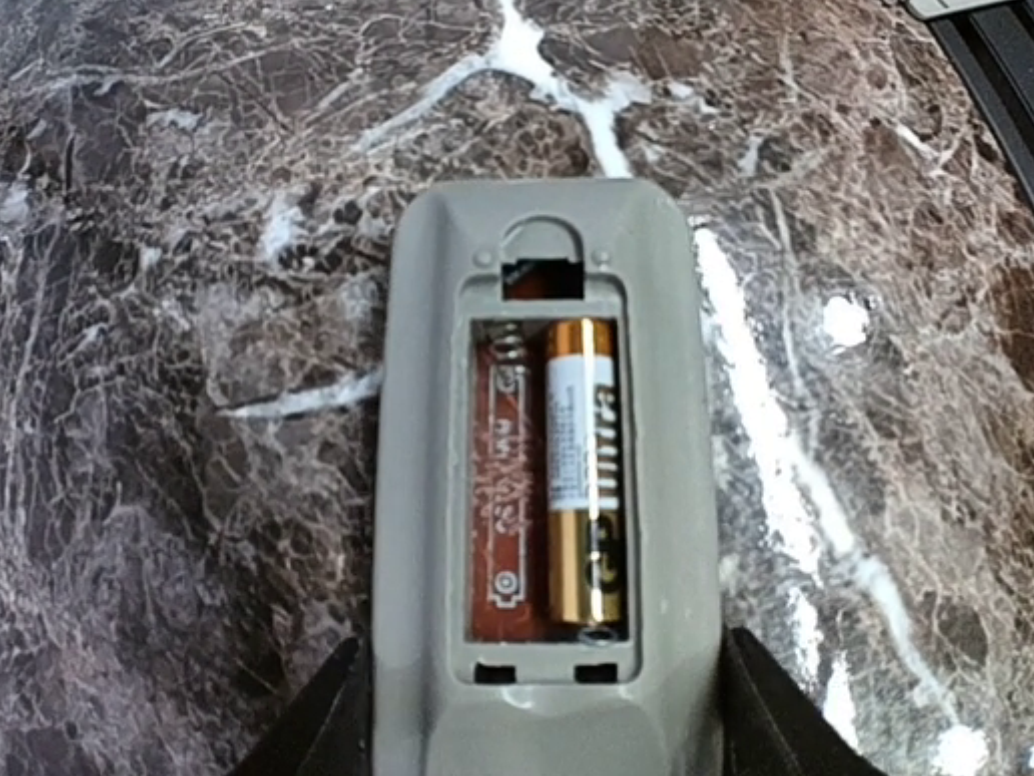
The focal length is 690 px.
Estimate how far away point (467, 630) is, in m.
0.082
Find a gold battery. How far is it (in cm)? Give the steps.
Pixel: (582, 402)
Opposite edges: (579, 319), (589, 628)
Size in the image = √((589 - 579)² + (628 - 319)²) = 309 px
Physical size ≈ 4.2 cm
Distance from the camera = focal length · physical size / size in the image = 690 · 4.2 / 309 = 9.4 cm
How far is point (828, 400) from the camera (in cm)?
11.7
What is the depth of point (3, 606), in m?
0.102
